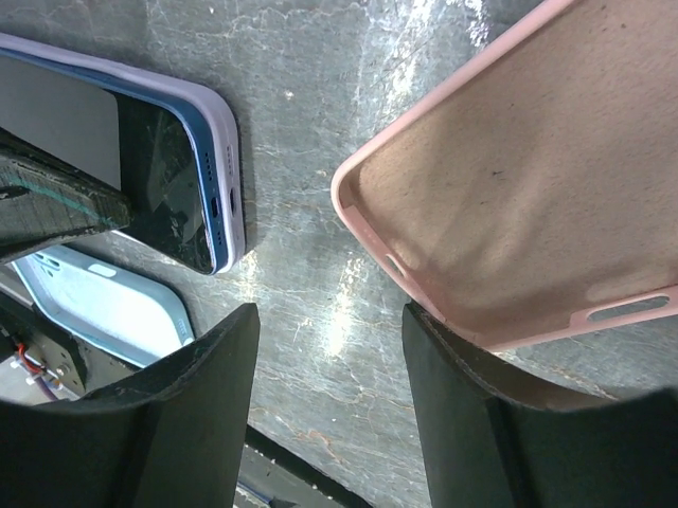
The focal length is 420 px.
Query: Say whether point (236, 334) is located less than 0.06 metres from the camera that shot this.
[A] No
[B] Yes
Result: A
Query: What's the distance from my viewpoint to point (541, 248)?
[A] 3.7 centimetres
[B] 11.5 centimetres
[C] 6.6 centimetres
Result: B
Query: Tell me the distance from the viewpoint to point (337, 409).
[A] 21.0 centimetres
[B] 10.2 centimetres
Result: A
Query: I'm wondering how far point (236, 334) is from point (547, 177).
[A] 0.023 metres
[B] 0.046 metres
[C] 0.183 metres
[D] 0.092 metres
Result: D
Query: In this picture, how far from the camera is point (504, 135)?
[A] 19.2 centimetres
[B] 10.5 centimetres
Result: B
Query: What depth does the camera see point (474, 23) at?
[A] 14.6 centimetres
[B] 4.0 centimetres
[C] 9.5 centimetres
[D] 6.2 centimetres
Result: C
